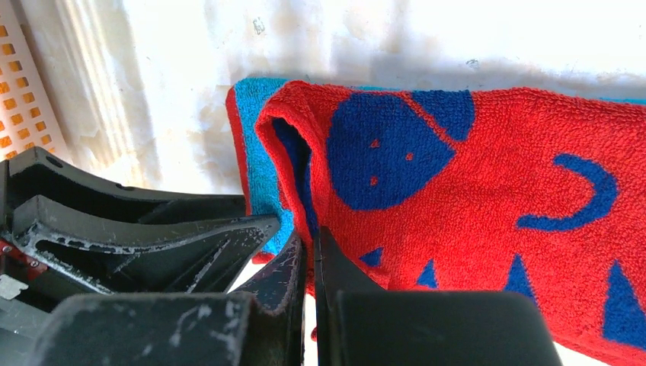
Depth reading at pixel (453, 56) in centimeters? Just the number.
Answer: 14.1
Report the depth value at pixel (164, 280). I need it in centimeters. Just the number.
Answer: 16.0
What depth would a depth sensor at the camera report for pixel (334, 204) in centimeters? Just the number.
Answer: 16.3
